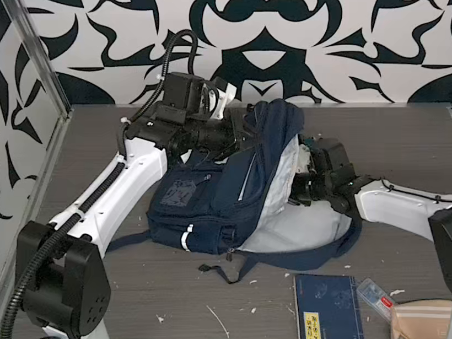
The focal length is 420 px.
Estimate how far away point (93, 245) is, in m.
0.483
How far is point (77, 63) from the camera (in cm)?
116.5
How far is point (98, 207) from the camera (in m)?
0.506
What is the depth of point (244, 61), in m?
1.181
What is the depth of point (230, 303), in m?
0.873
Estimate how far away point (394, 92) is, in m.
1.265
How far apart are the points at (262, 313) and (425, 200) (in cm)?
43.9
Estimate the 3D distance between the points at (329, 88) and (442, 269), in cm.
78.3
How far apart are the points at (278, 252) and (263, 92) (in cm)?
54.1
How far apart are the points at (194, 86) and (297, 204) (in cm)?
36.0
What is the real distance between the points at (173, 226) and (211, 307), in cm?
19.4
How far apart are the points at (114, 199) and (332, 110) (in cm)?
89.2
